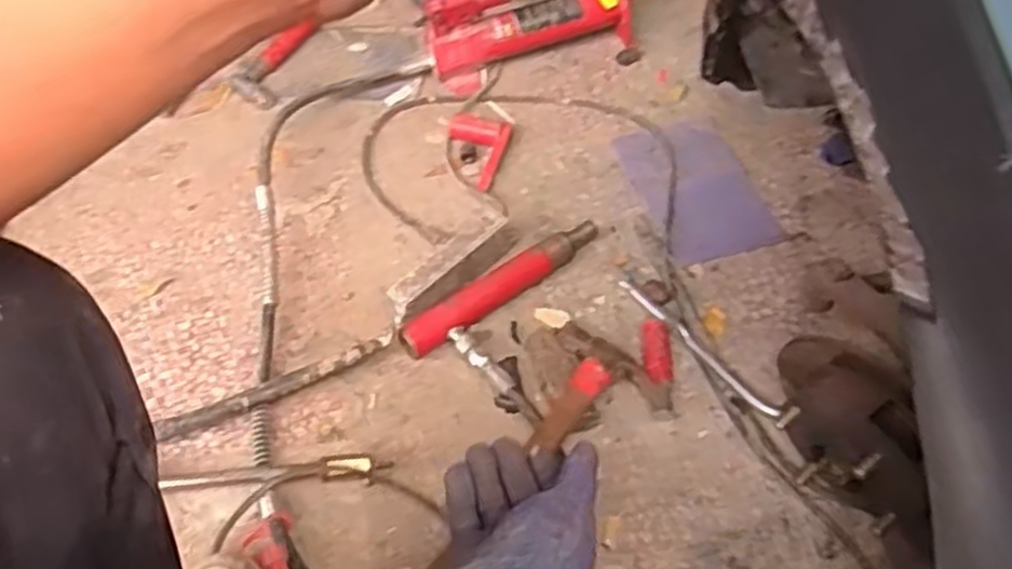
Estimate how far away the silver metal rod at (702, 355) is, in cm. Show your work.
Edge pixels: (619, 278), (788, 421)
True size ~ 23.7 cm
Apparent size = sqrt((788 - 619)**2 + (421 - 278)**2) = 221 px
Focal length ~ 830 px
Distance = focal length * true size / apparent size = 830 * 23.7 / 221 = 89.0 cm
